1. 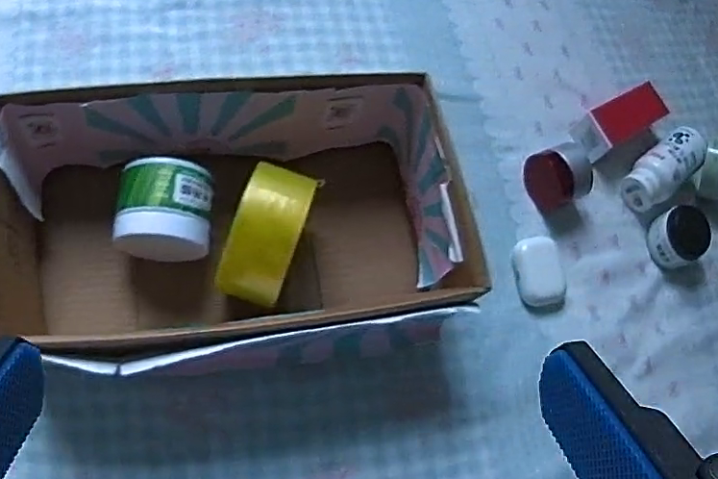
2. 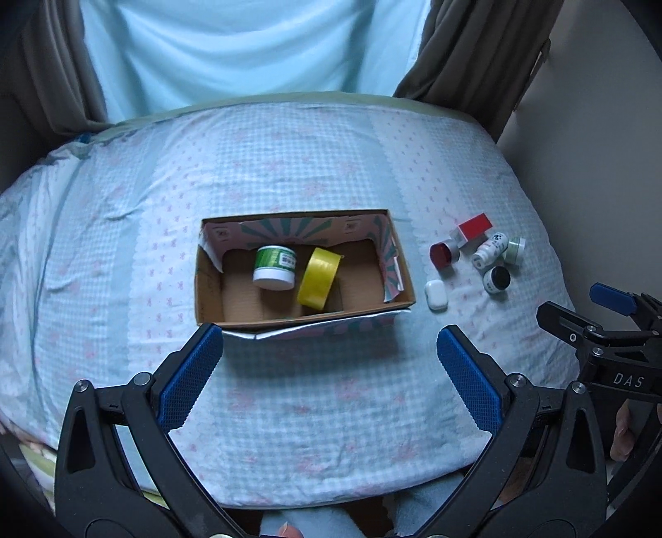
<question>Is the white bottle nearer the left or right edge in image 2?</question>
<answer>right</answer>
